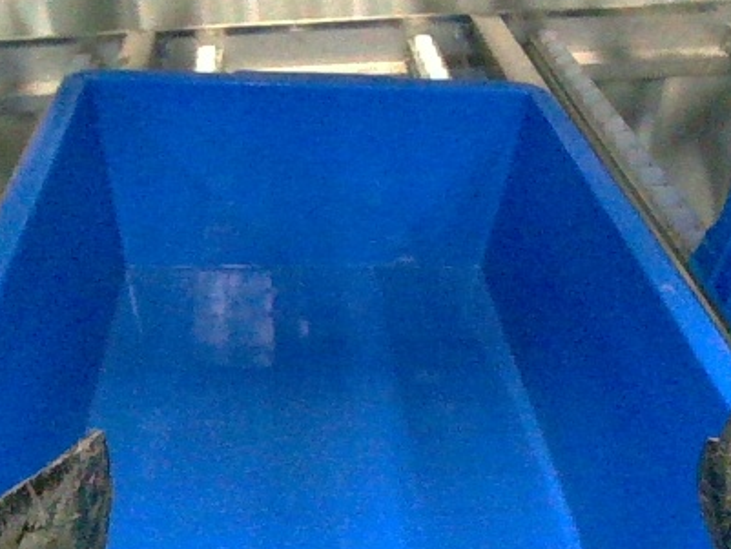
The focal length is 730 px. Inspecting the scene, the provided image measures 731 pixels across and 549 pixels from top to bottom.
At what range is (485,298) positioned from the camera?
0.64 meters

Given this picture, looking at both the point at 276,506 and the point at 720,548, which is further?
the point at 276,506

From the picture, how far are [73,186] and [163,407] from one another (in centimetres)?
16.6

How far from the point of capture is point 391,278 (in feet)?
2.14

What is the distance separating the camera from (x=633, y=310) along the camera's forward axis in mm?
406

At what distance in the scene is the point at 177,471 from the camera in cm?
46.7

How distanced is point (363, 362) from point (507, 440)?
0.13 metres

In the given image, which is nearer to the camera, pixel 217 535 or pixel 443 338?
pixel 217 535

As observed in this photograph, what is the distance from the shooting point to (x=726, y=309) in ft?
1.80

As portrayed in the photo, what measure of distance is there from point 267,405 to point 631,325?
0.842 ft

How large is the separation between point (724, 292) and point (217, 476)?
1.336 feet

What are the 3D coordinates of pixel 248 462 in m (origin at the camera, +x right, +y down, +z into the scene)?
(-0.078, 0.125, 0.478)

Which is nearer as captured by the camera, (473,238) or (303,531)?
(303,531)

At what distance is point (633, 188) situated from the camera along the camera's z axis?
2.135ft

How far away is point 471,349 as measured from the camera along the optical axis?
0.58 metres

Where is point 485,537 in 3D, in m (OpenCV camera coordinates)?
(0.073, 0.161, 0.441)

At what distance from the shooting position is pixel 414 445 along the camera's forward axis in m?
0.50

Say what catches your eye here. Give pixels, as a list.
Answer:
- box (305, 183)
